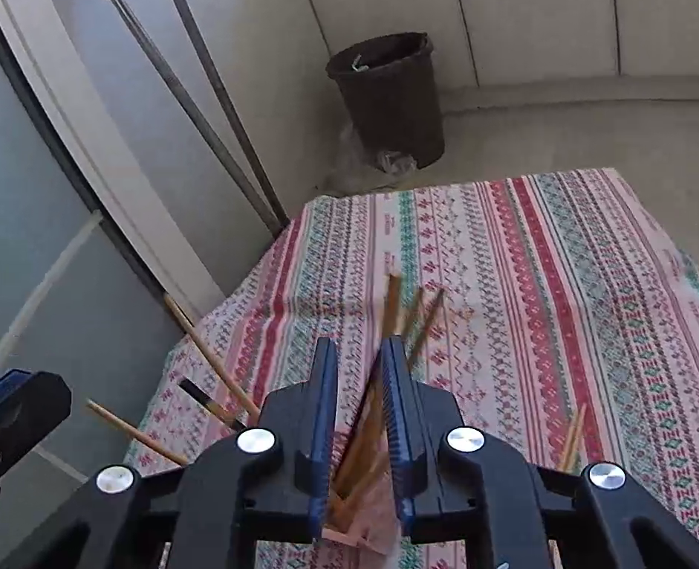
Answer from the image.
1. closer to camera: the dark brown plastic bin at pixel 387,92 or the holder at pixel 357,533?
The holder is nearer.
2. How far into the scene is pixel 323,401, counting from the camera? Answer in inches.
It's 3.7 in away.
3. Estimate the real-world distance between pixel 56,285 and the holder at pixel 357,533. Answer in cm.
Looks like 38.1 cm.
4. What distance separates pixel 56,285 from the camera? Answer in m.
It's about 0.411 m away.
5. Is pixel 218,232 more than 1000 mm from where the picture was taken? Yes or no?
no
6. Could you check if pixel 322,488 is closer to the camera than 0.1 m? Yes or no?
yes
